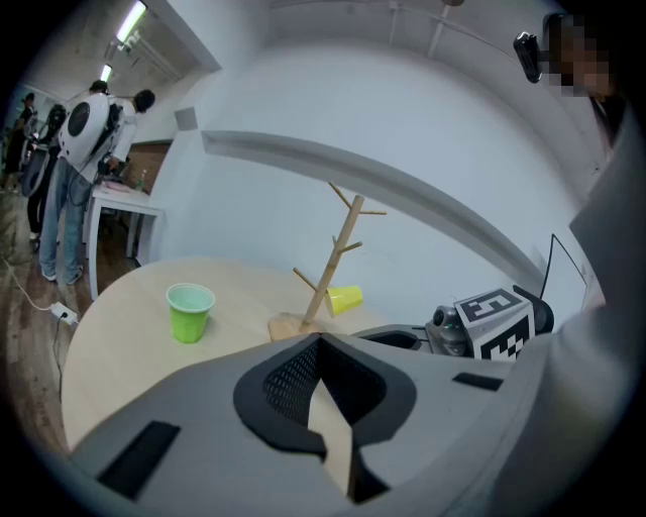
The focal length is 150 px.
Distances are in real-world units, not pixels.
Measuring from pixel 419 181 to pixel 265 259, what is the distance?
1.04 m

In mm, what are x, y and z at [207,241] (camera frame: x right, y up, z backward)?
(-905, 111, -1063)

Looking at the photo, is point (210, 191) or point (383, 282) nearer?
point (383, 282)

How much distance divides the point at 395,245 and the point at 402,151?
54.2 cm

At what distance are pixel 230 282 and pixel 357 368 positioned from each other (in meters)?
0.48

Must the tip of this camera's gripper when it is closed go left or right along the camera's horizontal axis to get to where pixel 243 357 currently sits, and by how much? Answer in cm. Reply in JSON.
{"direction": "left", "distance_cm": 4.9}

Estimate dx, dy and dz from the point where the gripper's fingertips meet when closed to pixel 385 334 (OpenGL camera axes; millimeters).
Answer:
(71, -43, -54)

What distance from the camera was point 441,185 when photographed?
0.66m

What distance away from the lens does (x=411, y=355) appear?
0.222 feet

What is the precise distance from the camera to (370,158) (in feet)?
2.34

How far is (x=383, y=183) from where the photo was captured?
85.5 centimetres

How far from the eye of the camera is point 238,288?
428 millimetres

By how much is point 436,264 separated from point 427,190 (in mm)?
453

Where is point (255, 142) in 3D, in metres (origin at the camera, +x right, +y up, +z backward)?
(-0.490, 0.868, -0.962)

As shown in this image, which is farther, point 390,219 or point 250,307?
point 390,219

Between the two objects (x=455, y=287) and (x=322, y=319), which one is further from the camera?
(x=455, y=287)

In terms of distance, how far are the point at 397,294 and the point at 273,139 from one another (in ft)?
4.26

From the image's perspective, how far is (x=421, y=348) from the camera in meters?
0.12

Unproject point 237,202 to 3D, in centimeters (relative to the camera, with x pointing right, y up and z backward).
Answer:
(-60.5, 39.3, -101.1)

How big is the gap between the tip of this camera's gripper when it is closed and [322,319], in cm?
37.1

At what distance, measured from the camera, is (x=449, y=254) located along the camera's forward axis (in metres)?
0.80

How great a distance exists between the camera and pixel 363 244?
2.919 ft

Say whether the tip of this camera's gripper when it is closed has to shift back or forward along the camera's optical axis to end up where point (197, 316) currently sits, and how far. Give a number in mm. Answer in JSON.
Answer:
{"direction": "forward", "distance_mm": 60}

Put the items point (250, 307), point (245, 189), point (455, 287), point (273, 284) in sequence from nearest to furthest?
point (250, 307) < point (273, 284) < point (455, 287) < point (245, 189)

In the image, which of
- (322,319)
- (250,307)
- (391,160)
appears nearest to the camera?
(250,307)

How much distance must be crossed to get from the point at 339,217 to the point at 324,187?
221mm

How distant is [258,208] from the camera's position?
985 millimetres
